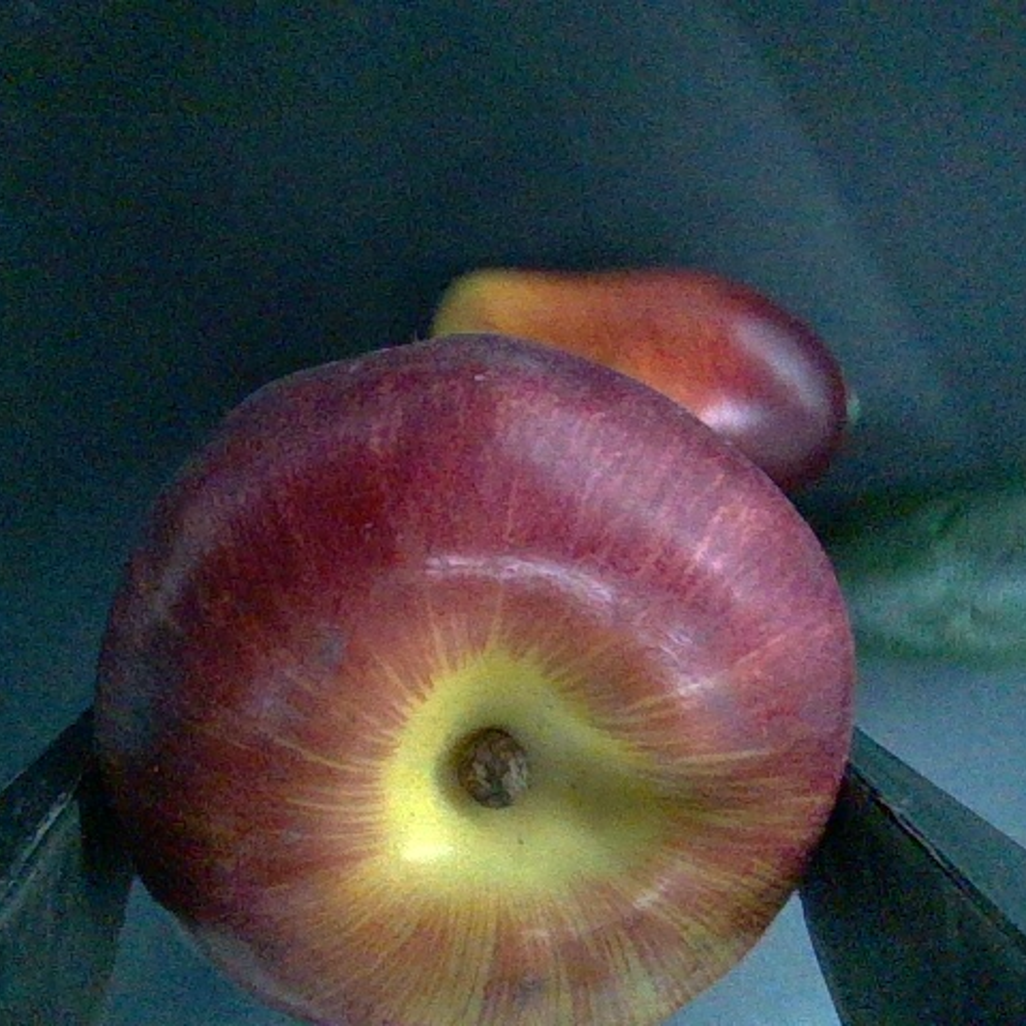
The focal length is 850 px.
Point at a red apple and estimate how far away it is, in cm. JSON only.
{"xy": [477, 663], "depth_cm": 6.8}
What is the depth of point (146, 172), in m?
0.327
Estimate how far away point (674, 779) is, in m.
0.071
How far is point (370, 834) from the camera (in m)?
0.070
